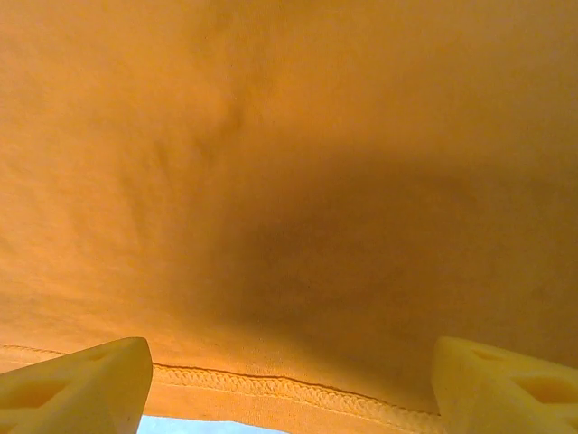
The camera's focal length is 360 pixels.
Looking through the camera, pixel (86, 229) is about 13.4cm away.
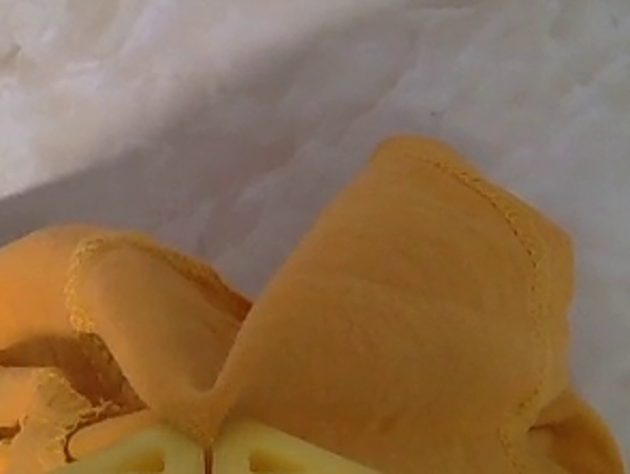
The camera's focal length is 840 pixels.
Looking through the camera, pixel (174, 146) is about 29.0cm away.
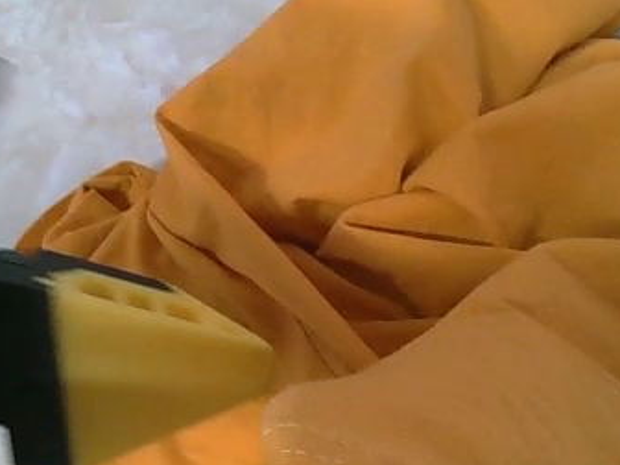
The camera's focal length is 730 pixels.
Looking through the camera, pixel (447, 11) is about 26.9cm away.
